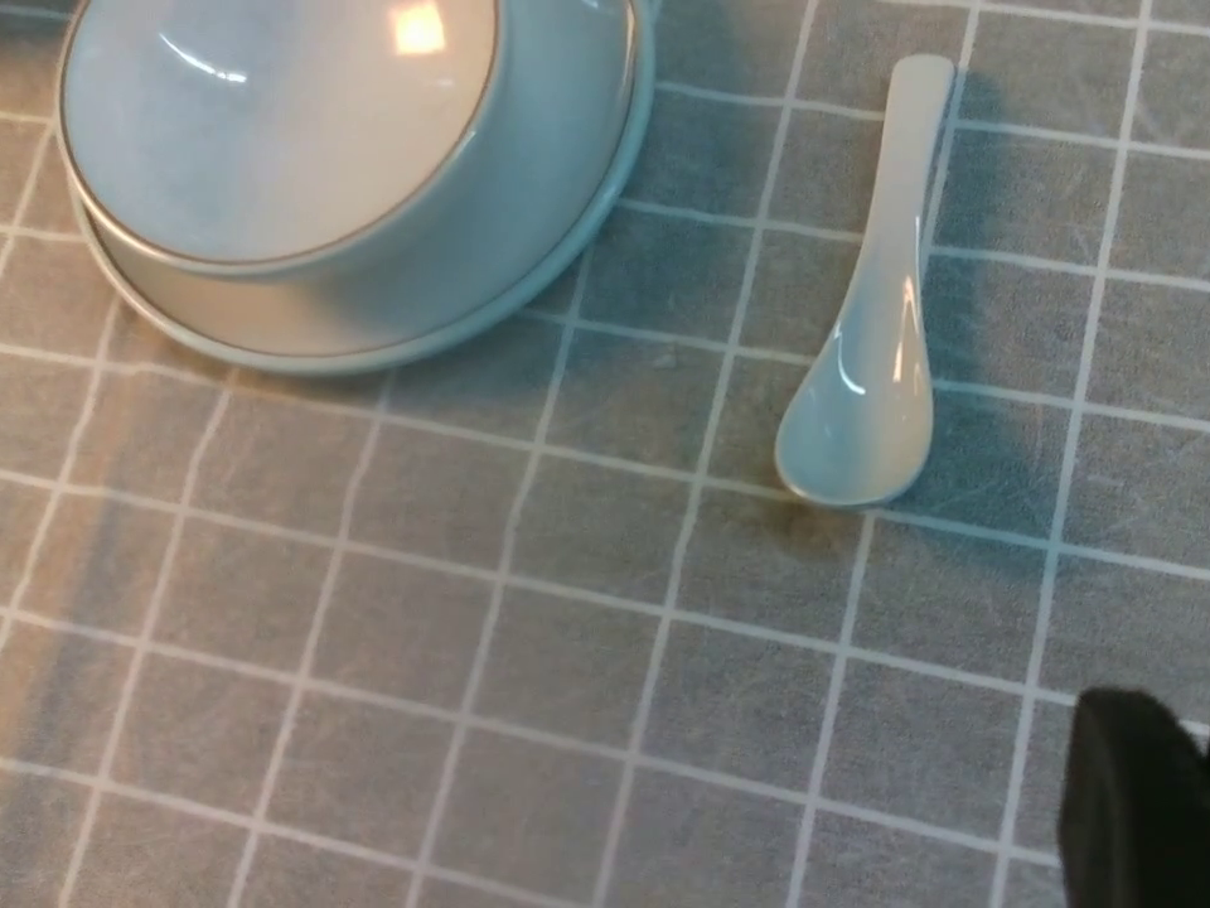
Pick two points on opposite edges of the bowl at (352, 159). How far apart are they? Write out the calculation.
Actual span ≈ 14.8 cm
Edge pixels: (72, 187), (623, 187)
Span in pixels = 623 - 72 = 551 px
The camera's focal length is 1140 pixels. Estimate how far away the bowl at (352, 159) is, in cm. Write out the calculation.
Depth = focal length * actual span / span in pixels = 1140 * 14.8 / 551 = 30.6 cm
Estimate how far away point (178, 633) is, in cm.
32.7
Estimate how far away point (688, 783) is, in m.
0.300
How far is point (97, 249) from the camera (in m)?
0.343
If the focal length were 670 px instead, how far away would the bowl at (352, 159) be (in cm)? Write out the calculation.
Depth = focal length * actual span / span in pixels = 670 * 14.8 / 551 = 18.0 cm
